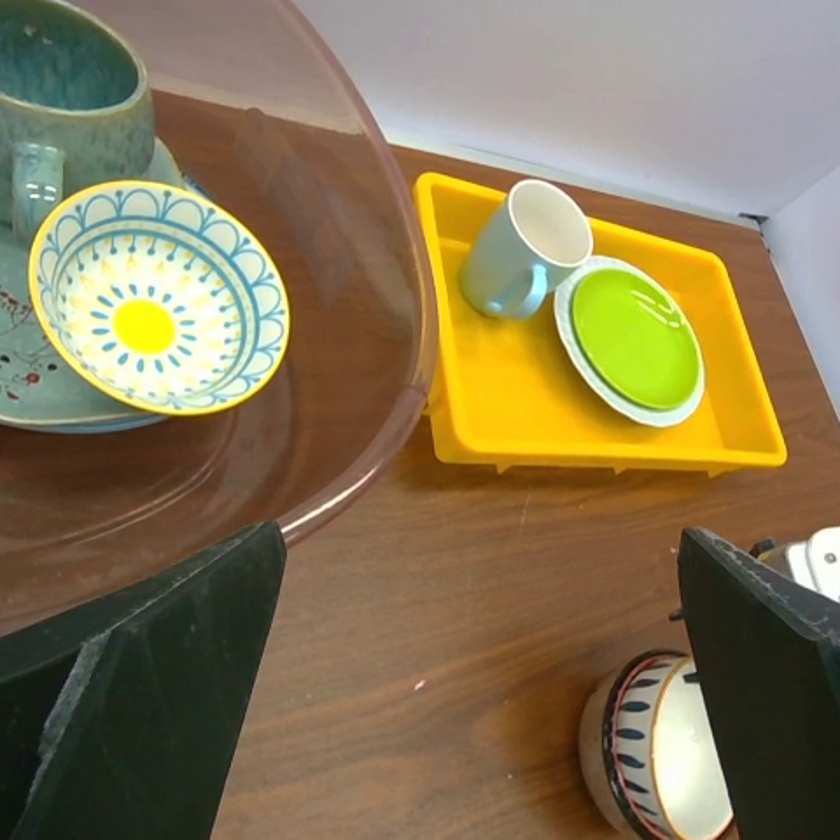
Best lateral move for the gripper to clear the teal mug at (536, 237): left.
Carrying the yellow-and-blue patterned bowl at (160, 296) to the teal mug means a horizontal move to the right in the frame.
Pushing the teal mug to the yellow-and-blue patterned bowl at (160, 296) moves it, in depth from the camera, closer
